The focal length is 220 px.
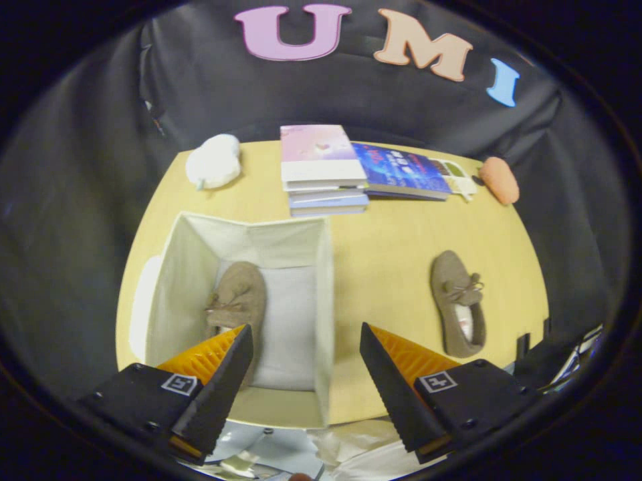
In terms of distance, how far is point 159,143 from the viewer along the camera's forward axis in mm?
652

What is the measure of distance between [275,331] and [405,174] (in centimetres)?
47.6

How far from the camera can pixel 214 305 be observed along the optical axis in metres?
0.295

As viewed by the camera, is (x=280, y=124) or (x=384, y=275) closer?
(x=384, y=275)

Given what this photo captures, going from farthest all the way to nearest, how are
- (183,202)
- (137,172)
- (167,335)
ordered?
(137,172) → (183,202) → (167,335)

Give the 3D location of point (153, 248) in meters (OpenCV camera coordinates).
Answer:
(-0.379, 0.016, 0.393)

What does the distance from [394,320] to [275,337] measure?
0.204m

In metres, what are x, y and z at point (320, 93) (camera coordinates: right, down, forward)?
(0.006, -0.552, 0.559)

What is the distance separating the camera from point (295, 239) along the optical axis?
290 mm

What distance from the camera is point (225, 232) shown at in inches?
10.87

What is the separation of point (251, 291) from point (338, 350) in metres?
0.177

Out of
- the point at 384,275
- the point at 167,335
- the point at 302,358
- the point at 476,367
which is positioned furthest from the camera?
the point at 384,275

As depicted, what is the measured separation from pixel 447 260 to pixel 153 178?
3.693 feet

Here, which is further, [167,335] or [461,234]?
[461,234]

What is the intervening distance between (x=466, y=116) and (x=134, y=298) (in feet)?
3.991

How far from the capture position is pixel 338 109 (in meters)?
0.626

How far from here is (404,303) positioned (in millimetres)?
362

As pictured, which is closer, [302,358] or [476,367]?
[476,367]

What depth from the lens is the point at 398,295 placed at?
0.370 meters

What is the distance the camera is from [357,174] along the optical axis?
0.404 meters

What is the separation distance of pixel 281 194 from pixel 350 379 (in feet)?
1.479

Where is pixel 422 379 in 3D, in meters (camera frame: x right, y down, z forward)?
(0.044, 0.065, 0.066)

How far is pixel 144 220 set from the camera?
438mm
